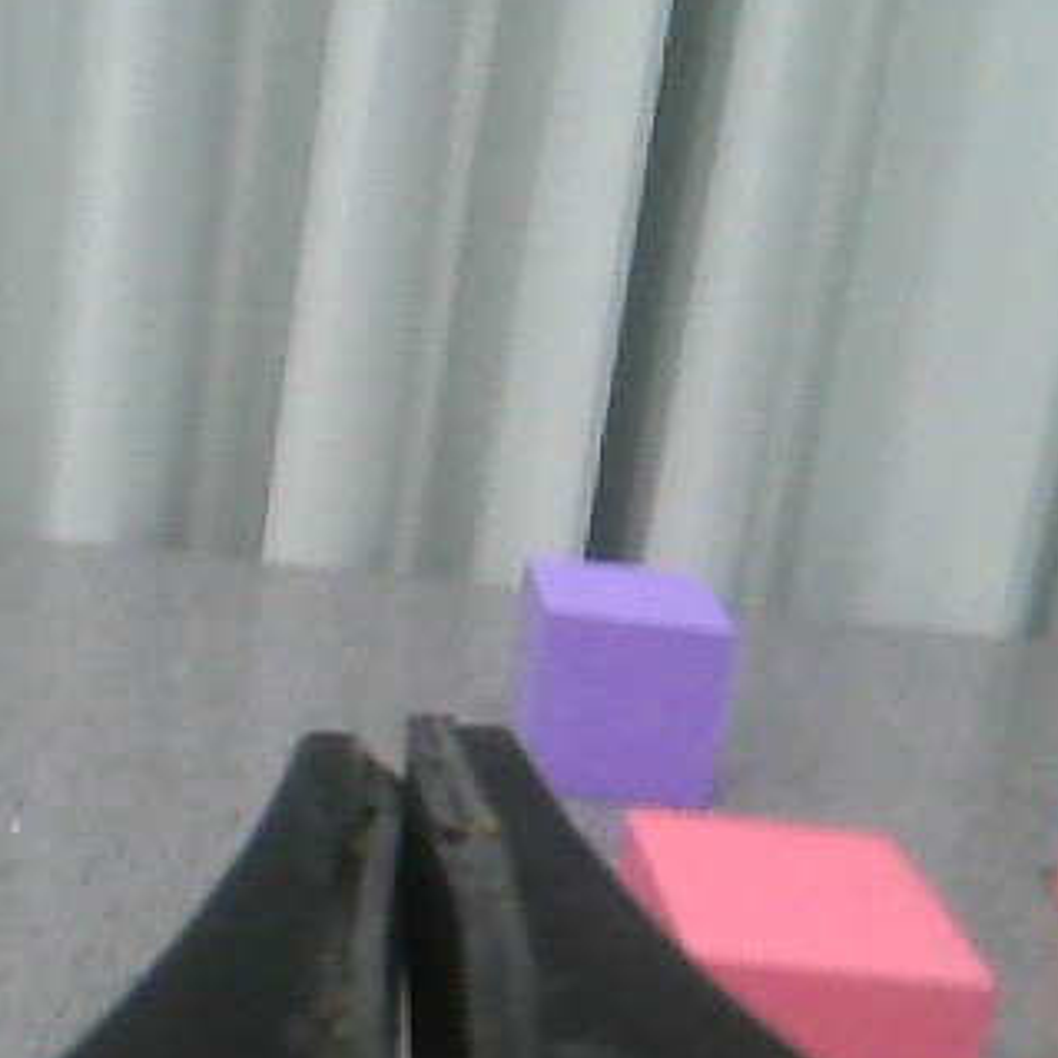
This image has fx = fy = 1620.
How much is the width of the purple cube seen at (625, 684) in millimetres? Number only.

66

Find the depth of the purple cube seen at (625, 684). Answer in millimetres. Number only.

508

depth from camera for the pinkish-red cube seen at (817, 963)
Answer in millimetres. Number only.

303

